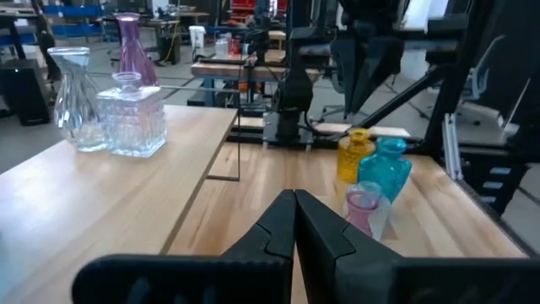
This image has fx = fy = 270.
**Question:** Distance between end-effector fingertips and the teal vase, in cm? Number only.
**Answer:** 36.9

